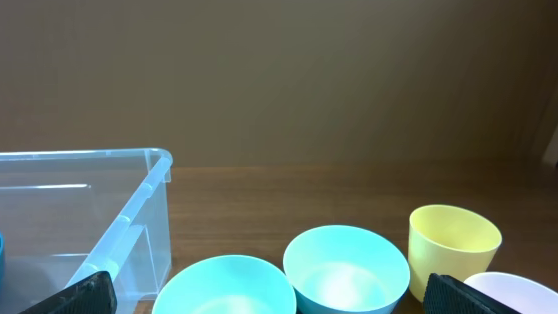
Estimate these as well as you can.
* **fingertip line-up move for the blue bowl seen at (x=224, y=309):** 2.1in to the left, 7.3in down
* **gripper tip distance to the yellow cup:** 12.1in
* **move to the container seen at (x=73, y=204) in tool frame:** 9.1in to the left, 4.5in down, 9.4in forward
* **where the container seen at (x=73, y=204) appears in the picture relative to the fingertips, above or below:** above
